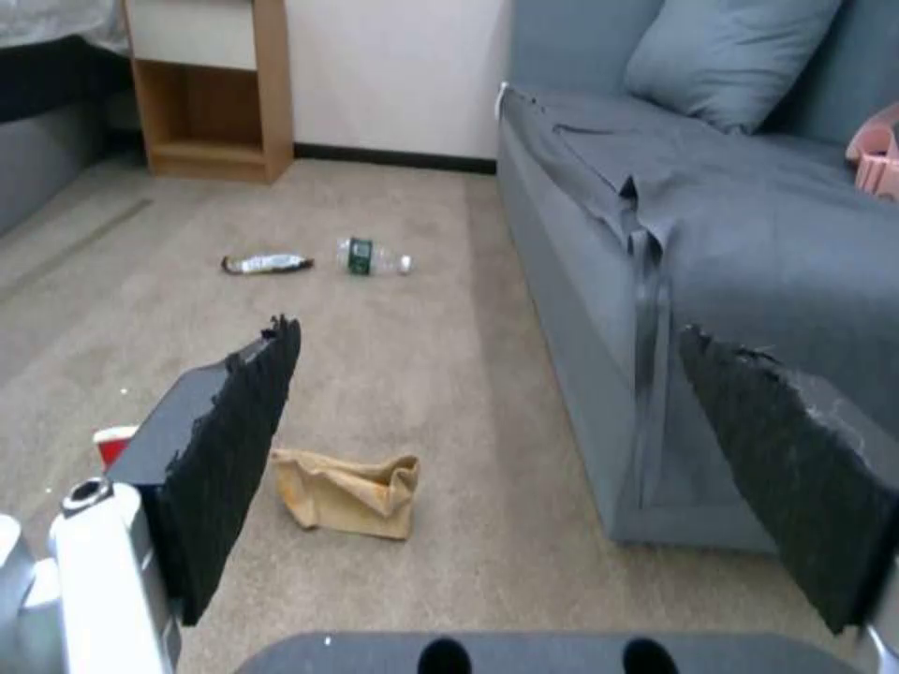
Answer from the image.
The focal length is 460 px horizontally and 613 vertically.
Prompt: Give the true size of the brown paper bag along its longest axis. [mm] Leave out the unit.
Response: 166

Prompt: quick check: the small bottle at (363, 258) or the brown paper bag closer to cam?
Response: brown paper bag

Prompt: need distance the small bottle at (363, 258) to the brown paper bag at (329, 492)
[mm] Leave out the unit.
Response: 597

